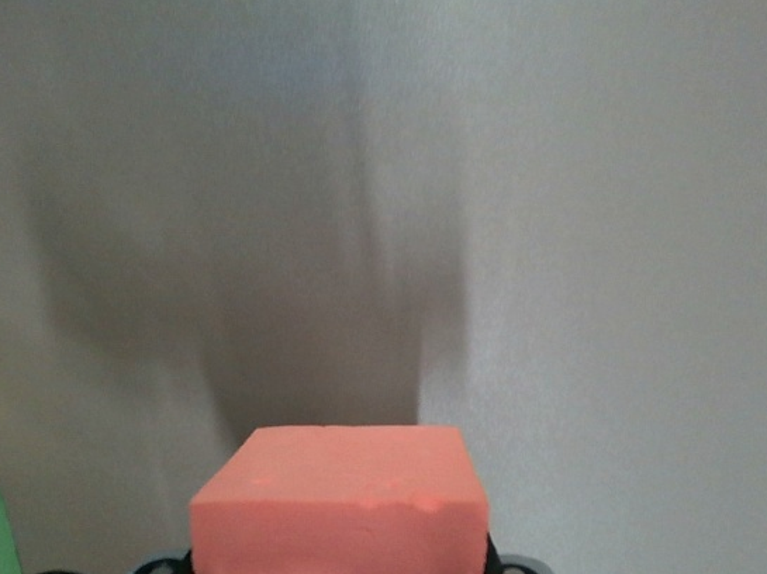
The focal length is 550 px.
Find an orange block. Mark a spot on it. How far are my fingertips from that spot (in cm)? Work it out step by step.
Where the fingertips would meet: at (353, 541), depth ≈ 16.4 cm
Orange block: at (341, 536), depth ≈ 11.1 cm
Ahead = object depth − fingertip depth = 11.1 − 16.4 = -5.3 cm
Right of the fingertips ≈ 0.1 cm
Down from the fingertips ≈ -2.1 cm
Distance = √(ahead² + right² + down²) = √((-5.3)² + 0.1² + (-2.1)²) = 5.7 cm
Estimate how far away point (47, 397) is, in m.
0.196
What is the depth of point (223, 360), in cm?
19.6
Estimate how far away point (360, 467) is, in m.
0.132
